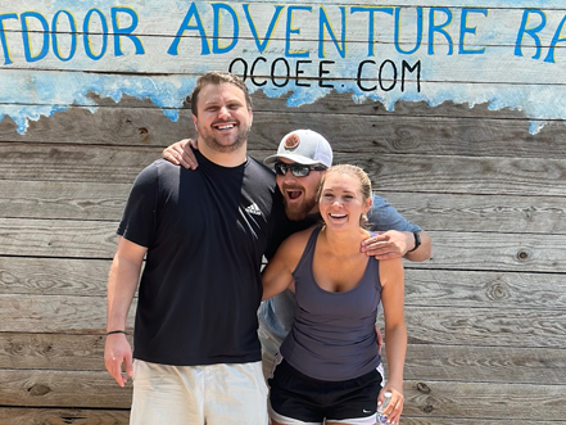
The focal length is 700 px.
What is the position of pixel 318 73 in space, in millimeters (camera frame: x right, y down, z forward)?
(170, -656, 3302)

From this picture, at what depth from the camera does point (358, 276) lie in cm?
258

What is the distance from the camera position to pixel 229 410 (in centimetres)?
252

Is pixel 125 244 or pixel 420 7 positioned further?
pixel 420 7

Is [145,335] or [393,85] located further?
[393,85]

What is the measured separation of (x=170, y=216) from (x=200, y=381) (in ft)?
1.96

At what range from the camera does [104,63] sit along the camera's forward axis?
3284mm

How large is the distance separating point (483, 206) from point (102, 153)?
6.05 feet

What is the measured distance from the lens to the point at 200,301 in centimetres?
247

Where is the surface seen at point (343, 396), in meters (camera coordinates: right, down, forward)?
(0.22, 0.67, 2.55)

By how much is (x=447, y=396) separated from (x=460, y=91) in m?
1.47

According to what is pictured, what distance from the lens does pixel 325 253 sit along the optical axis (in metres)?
2.60

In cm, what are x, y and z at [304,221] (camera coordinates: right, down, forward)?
(9, 4, 274)

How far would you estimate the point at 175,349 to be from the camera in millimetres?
2477

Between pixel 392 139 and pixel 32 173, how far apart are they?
173 centimetres

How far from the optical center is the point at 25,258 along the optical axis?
11.1 ft

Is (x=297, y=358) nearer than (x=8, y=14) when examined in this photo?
Yes

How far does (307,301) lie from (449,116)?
4.30 feet

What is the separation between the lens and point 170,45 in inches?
129

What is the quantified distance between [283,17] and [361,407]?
1.79m

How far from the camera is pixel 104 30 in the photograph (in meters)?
3.27
